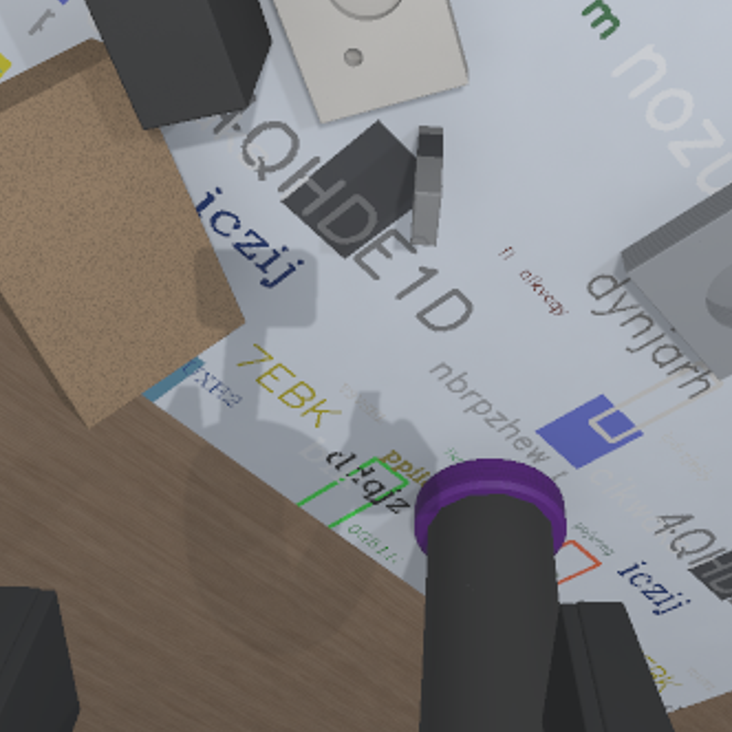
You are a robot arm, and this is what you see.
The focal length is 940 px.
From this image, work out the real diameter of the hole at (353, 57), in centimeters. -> ~0.8 centimeters.
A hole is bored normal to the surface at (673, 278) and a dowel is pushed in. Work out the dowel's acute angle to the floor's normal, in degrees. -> ~0°.
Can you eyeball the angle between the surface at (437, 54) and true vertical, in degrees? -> ~90°.
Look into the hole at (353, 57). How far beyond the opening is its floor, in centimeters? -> ~0.6 centimeters.
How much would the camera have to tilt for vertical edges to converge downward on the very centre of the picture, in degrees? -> ~42°.
